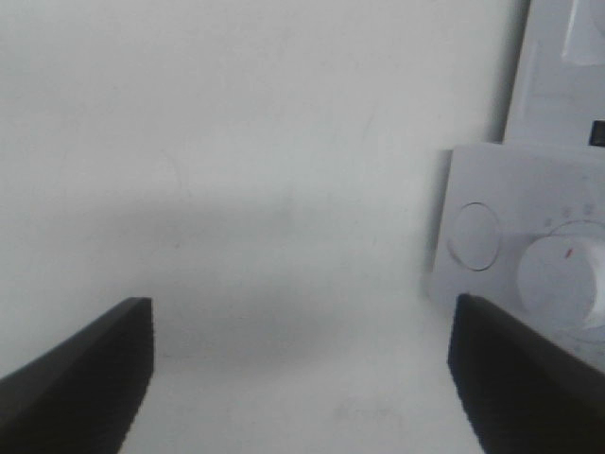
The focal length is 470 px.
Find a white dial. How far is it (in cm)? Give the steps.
Pixel: (566, 278)
Edges: (560, 235), (560, 328)
Size in the image = 328 − 235 = 93 px
True size ≈ 3.7 cm
Depth = focal length × true size / size in the image = 470 × 3.7 / 93 = 18.7 cm
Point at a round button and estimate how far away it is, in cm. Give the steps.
Pixel: (474, 235)
Edges: (470, 269), (477, 202)
Size in the image = √((477 − 470)² + (269 − 202)²) = 67 px
True size ≈ 3.6 cm
Depth = focal length × true size / size in the image = 470 × 3.6 / 67 = 25.3 cm
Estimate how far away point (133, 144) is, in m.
0.220
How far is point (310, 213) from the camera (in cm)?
26.2
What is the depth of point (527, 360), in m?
0.087
